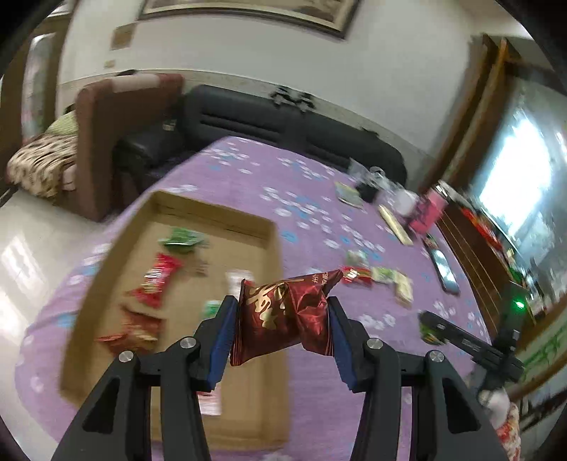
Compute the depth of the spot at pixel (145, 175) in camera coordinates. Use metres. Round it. 1.01 m.
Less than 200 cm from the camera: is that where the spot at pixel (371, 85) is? Yep.
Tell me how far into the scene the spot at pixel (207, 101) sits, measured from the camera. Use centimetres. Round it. 124 cm.
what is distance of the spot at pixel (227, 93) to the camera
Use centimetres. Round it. 125 cm.
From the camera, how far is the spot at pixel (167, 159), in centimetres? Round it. 114 cm.
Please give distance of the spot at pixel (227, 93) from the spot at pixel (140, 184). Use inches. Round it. 35 in.
